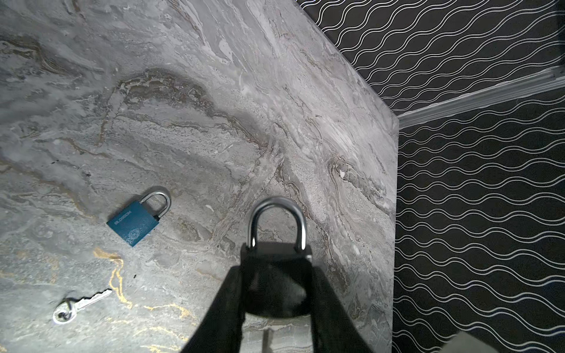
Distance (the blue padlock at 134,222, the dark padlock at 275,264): 8 inches
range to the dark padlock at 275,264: 3 inches
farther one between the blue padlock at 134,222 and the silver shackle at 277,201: The blue padlock
